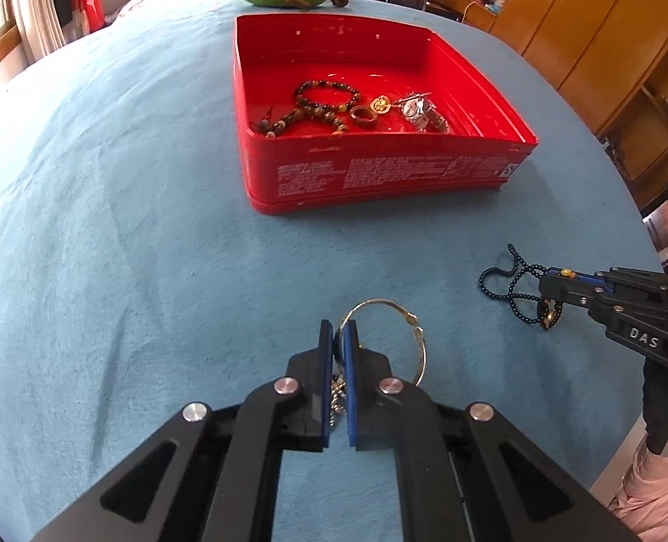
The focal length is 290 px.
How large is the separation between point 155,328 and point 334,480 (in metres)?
0.14

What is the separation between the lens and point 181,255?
0.17m

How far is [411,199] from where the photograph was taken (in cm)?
22.5

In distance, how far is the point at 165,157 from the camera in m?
0.20

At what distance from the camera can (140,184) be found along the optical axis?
0.19 m

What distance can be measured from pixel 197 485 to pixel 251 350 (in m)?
0.11

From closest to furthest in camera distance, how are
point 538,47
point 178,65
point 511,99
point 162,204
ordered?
point 162,204, point 178,65, point 511,99, point 538,47

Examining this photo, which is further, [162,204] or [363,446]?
[162,204]

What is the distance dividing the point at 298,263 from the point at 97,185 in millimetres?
189

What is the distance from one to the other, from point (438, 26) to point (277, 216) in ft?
2.13

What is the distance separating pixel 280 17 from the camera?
0.734 ft

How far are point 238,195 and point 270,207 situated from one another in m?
0.03

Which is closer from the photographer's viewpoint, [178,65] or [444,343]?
[444,343]

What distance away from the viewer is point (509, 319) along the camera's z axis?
201 millimetres

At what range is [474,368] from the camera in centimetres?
18.1

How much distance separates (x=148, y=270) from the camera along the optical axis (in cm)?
16.4

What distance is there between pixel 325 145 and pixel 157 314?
0.14 metres

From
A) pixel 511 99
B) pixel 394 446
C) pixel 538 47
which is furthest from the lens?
pixel 538 47

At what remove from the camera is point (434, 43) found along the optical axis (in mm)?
277

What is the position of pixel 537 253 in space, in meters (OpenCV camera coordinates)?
(0.197, -0.015, 0.234)

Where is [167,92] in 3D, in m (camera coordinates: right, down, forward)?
(-0.179, -0.188, 0.231)

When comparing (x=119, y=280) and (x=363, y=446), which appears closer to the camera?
(x=363, y=446)

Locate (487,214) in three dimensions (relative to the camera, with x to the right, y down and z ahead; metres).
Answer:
(0.140, -0.051, 0.238)
